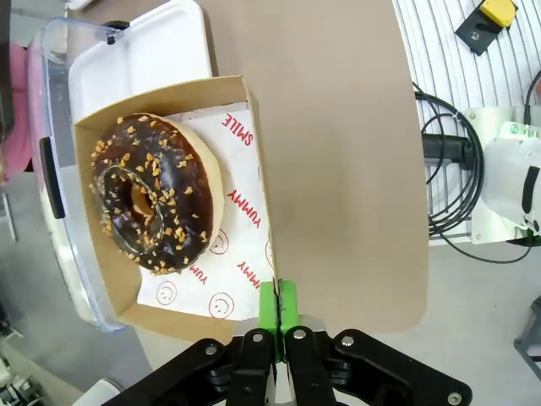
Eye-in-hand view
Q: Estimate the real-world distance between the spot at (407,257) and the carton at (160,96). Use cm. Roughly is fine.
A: 36 cm or so.
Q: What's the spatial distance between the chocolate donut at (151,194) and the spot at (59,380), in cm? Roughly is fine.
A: approx 450 cm
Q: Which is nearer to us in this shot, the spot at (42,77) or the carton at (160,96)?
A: The carton at (160,96), I think.
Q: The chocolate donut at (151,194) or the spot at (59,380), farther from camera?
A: The spot at (59,380) sits farther back.
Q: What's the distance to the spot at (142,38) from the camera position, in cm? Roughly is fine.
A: Roughly 41 cm.
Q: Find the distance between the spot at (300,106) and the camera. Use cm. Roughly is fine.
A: I'd say 38 cm.
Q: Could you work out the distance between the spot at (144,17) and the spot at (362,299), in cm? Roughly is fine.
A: Around 54 cm.
